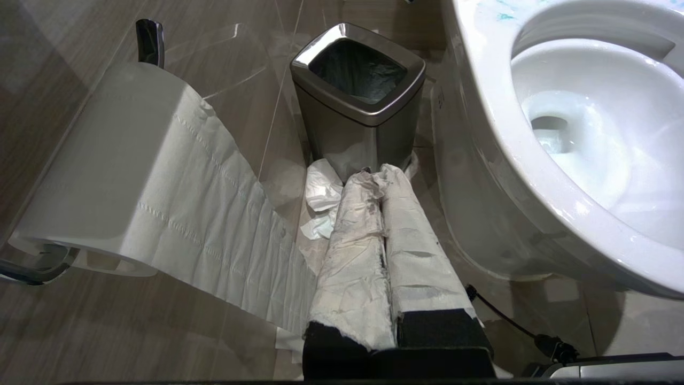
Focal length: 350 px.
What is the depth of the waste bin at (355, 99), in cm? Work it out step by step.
Physical size ≈ 25.2 cm
Endpoints: (301, 111), (422, 85)
Apparent size = √((422 − 301)² + (111 − 85)²) = 124 px
Distance from the camera = focal length × physical size / apparent size = 350 × 25.2 / 124 = 71.1 cm
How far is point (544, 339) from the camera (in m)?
0.597
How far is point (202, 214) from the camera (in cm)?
22.4
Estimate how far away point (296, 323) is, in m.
0.463
